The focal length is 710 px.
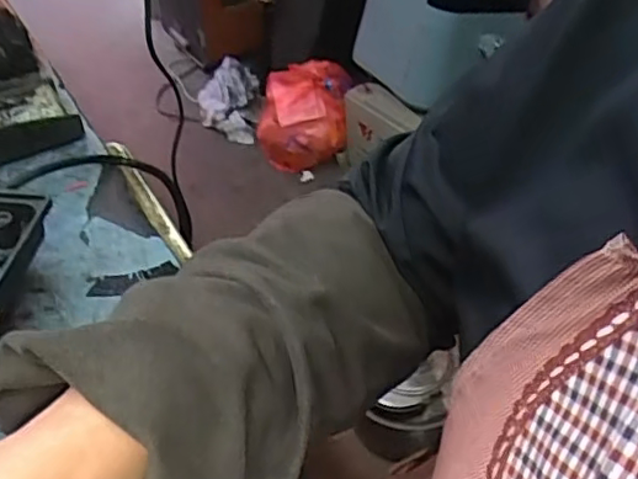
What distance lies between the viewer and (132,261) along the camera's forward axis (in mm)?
449

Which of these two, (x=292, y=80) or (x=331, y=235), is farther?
(x=292, y=80)

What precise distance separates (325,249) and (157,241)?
0.17m

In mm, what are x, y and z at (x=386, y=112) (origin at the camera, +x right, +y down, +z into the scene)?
(162, -307, 1710)

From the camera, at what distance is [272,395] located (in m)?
0.28

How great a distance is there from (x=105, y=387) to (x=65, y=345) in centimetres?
2.2

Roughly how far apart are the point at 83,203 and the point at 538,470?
1.204ft

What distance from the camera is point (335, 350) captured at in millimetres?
316

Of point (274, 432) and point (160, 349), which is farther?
point (274, 432)

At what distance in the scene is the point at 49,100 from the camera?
572 millimetres

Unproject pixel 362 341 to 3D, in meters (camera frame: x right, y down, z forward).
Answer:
(0.020, 0.047, 0.331)

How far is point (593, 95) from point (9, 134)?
1.379ft

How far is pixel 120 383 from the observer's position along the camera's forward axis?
0.24 metres

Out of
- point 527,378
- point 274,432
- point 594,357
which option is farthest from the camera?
point 274,432

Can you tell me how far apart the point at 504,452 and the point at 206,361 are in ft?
0.35

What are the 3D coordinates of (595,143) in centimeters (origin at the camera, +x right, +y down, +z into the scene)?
(9.2, -3.2, 23.5)

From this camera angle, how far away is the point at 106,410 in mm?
235

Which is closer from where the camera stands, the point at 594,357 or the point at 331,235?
the point at 594,357

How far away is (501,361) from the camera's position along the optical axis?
0.818 feet

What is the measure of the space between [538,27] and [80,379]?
0.22 meters

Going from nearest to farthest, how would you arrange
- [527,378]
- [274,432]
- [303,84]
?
1. [527,378]
2. [274,432]
3. [303,84]

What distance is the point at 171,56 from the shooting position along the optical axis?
2.44 metres

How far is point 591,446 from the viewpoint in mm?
197
